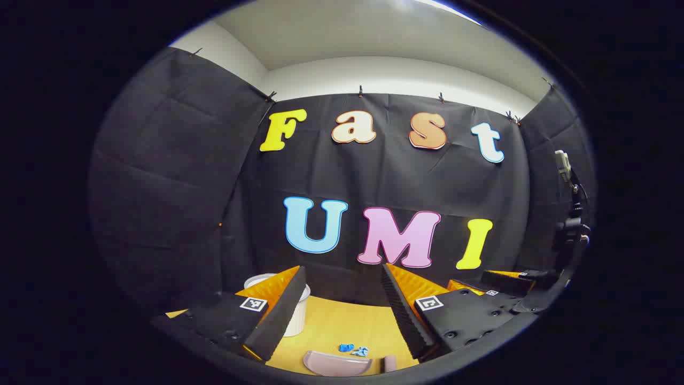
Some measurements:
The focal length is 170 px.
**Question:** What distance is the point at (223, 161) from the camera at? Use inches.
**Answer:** 30.9 in.

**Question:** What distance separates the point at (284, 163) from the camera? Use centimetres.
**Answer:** 89.2 cm.

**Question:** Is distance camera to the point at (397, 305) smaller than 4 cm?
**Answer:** No.

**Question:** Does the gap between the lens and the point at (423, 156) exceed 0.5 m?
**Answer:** Yes.

